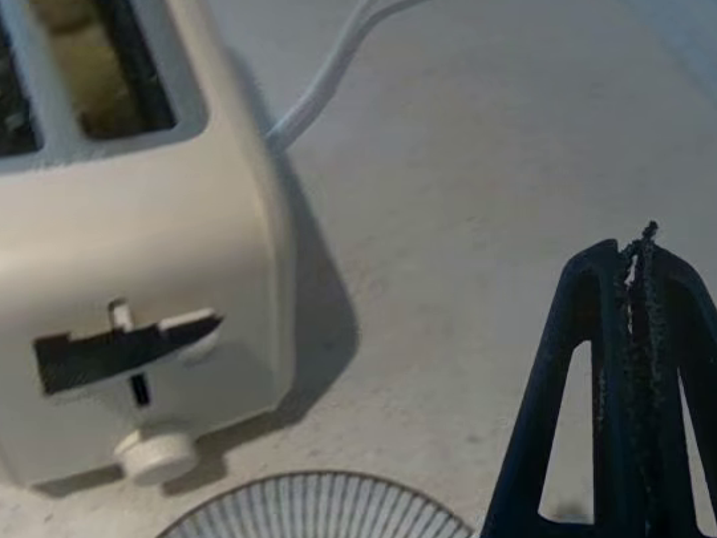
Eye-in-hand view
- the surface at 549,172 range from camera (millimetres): 516
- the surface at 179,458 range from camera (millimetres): 362
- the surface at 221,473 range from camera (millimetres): 403
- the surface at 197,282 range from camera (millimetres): 306
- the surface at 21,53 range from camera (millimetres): 307
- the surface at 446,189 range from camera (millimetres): 502
